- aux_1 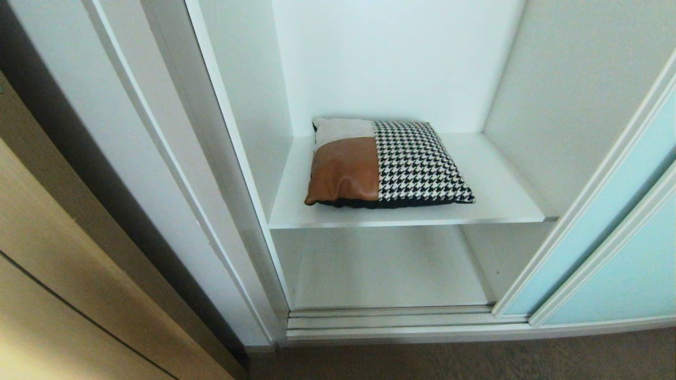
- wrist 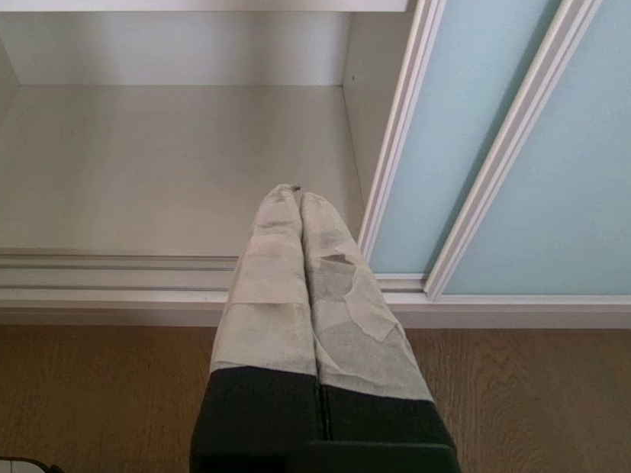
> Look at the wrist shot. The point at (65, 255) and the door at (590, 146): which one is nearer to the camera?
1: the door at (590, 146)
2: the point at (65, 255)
1
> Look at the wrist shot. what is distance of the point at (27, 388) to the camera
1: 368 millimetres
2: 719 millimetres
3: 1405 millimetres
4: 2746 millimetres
2
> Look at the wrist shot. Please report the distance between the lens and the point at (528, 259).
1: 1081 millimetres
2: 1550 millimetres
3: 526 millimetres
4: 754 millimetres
4
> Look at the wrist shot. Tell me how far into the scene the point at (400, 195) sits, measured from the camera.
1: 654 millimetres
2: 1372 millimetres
1
